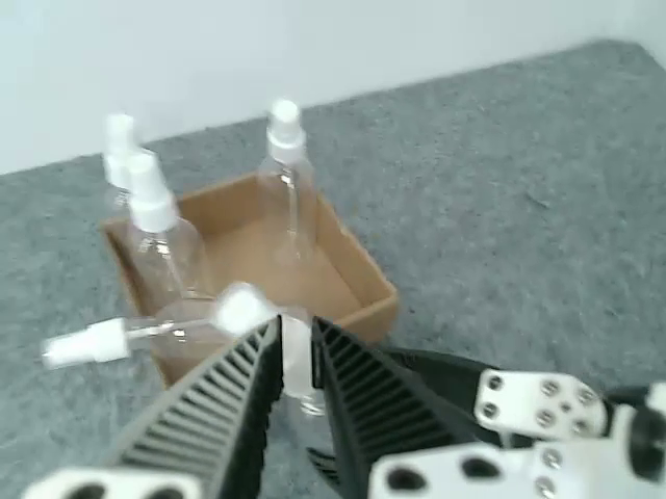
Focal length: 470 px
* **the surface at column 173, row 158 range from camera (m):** 0.549
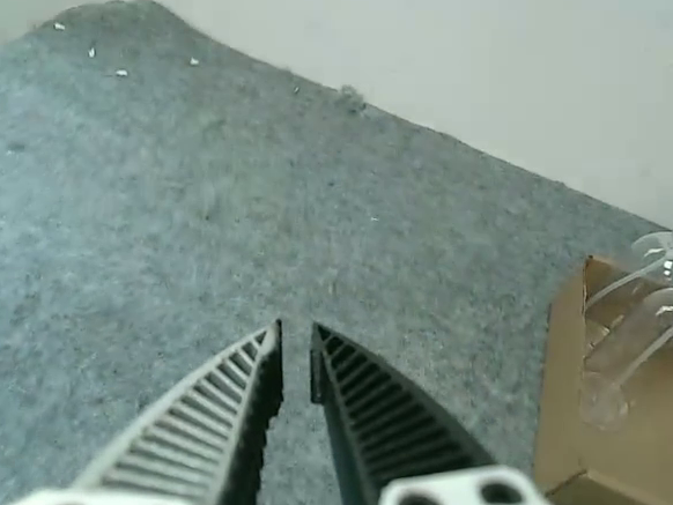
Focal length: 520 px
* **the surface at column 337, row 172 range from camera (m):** 0.489
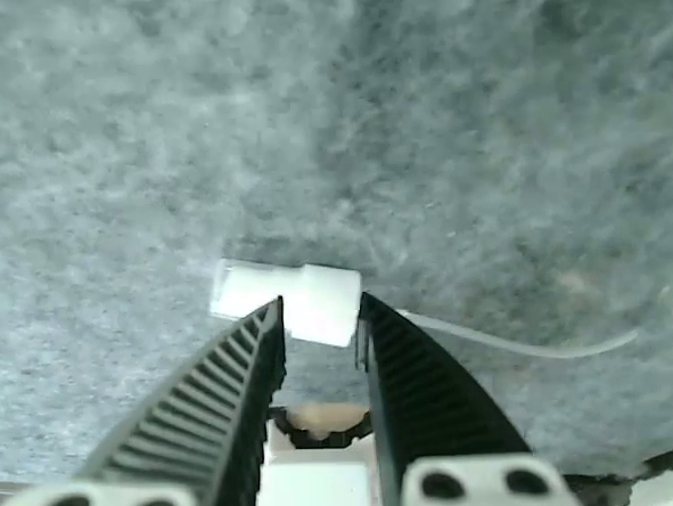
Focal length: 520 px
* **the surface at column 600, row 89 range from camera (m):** 0.107
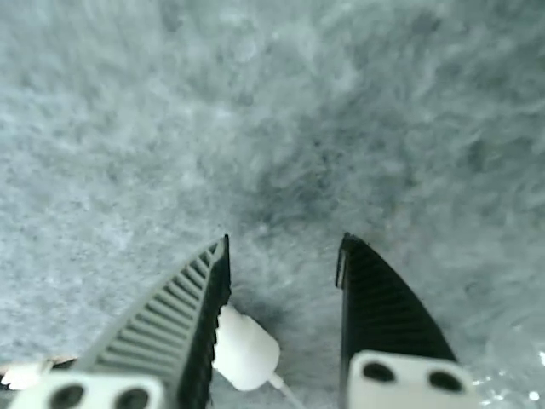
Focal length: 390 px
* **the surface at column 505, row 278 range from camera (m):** 0.116
